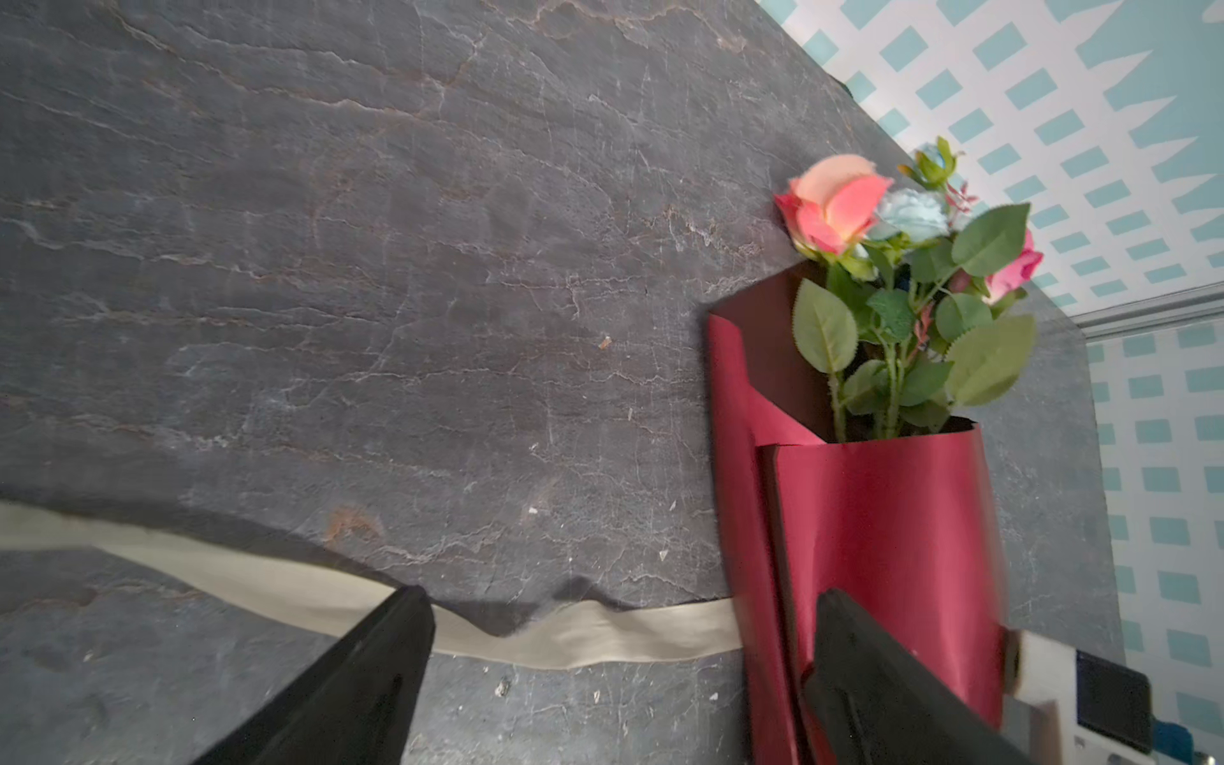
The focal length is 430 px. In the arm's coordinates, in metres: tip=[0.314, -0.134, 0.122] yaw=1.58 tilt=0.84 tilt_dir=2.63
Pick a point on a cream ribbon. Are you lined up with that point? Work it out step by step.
Cream ribbon: at (597, 636)
Where the gripper would land, going straight down: (492, 547)
Offset right in the image ≈ 0.052 m
Offset up in the image ≈ -0.041 m
Image right, in the arm's axes = (cos(yaw), sin(yaw)) = (cos(1.58), sin(1.58)) = (-0.009, 1.000)
Image up, in the arm's axes = (-sin(yaw), cos(yaw)) = (-1.000, -0.009)
Move = offset right × image right + offset up × image up = 0.052 × (-0.009, 1.000) + (-0.041) × (-1.000, -0.009) = (0.041, 0.052) m
Target = tip + move = (0.314, -0.134) + (0.041, 0.052) = (0.355, -0.082) m
Length of the move = √(0.041² + 0.052²) = 0.066 m
Lined up (within 0.02 m)? 0.066 ≥ 0.02, so no
